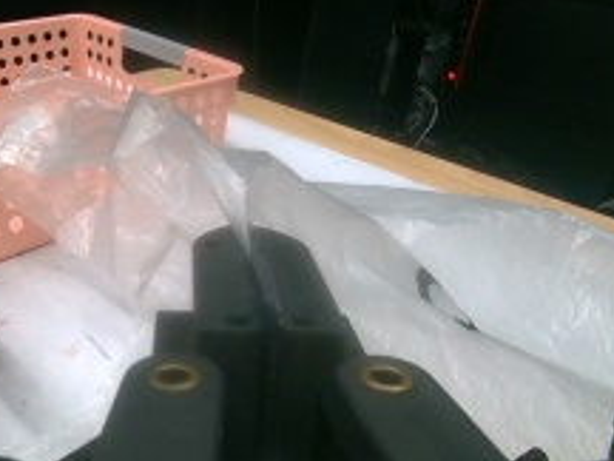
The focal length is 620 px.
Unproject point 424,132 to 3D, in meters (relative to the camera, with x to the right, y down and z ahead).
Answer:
(0.347, -0.297, 1.999)

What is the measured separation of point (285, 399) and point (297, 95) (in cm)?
157.7

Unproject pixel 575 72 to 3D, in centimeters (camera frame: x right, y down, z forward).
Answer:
(65.8, -39.2, 171.0)

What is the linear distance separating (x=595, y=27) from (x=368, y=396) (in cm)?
179.5

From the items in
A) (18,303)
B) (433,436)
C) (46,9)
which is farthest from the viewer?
(46,9)

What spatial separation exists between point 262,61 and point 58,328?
1.33 m

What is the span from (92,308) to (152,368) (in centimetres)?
25.7

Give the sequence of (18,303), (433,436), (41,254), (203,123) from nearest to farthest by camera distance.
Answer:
1. (433,436)
2. (18,303)
3. (41,254)
4. (203,123)

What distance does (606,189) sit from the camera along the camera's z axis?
170.1 centimetres

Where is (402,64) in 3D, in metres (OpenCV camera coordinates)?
(0.265, -0.482, 1.903)

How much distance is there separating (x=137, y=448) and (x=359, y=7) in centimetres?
164.6

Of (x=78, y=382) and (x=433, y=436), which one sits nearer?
(x=433, y=436)

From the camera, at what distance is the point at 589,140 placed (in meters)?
1.71

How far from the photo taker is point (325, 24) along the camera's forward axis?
1559mm

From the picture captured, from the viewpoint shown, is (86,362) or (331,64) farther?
(331,64)

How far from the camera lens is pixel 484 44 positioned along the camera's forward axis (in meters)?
1.91

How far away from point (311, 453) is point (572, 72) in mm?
1814

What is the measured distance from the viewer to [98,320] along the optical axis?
0.985 ft

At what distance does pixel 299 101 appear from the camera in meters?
1.63

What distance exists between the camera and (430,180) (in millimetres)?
519

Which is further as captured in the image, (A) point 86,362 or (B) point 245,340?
(A) point 86,362

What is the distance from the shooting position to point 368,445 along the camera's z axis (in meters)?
0.06

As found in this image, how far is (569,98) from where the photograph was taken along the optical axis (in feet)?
5.69
